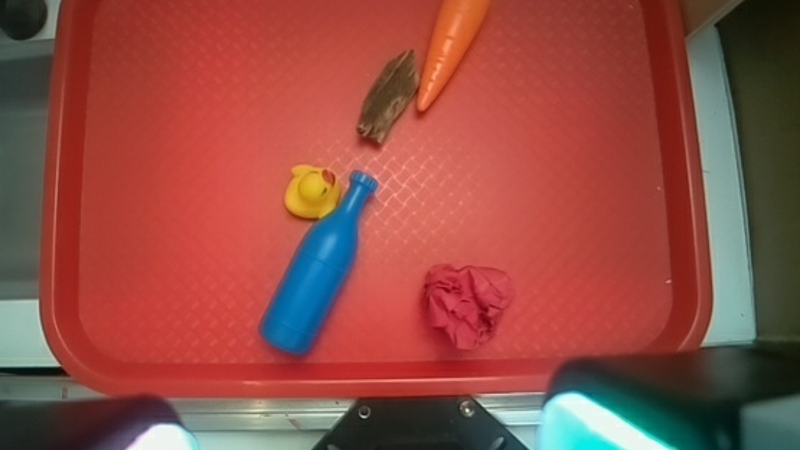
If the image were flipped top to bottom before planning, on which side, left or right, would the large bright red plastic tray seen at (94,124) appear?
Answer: Left
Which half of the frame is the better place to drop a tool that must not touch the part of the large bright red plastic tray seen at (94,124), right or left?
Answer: Right
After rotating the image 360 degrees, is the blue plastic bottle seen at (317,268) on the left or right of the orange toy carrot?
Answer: Left
